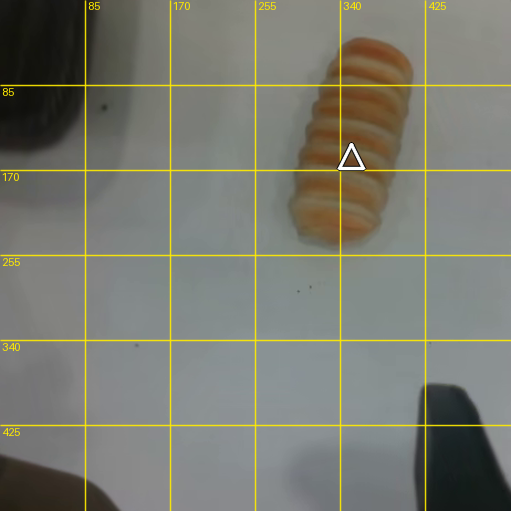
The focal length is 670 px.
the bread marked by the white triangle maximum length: 14 cm
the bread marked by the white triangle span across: 6 cm
